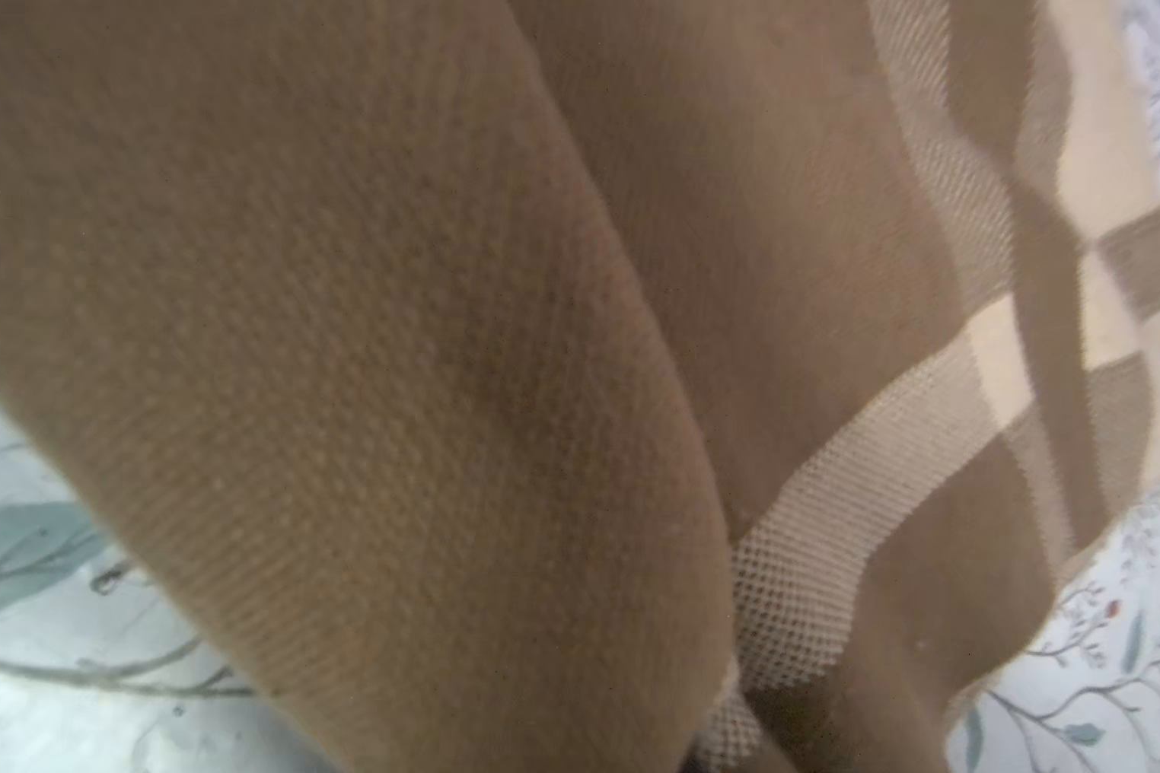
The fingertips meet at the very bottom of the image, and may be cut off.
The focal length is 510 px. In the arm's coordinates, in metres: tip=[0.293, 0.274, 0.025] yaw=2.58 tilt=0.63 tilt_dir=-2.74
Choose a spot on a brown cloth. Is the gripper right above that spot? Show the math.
Brown cloth: at (807, 274)
Going straight down, the gripper lands at: (537, 711)
Offset right in the image: about 0.051 m
Offset up in the image: about 0.085 m
Image right, in the arm's axes = (cos(yaw), sin(yaw)) = (cos(2.58), sin(2.58)) = (-0.846, 0.533)
Image up, in the arm's axes = (-sin(yaw), cos(yaw)) = (-0.533, -0.846)
Move = offset right * image right + offset up * image up = 0.051 * (-0.846, 0.533) + 0.085 * (-0.533, -0.846) = (-0.088, -0.045) m
Target = tip + move = (0.293, 0.274) + (-0.088, -0.045) = (0.205, 0.229) m
Length of the move = sqrt((-0.088)^2 + (-0.045)^2) = 0.099 m
Lined up (within 0.02 m)? 0.099 >= 0.02, so no
